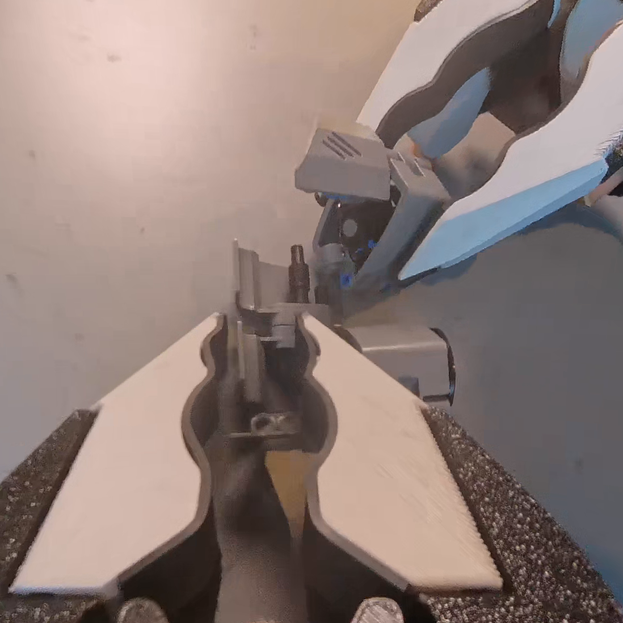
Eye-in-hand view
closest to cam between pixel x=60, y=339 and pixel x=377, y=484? Pixel x=377, y=484.
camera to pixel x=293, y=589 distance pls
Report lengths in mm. Roughly 137mm.
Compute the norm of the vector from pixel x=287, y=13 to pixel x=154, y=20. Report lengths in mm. Roughly 66mm.
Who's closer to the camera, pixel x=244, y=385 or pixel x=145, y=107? Pixel x=244, y=385.
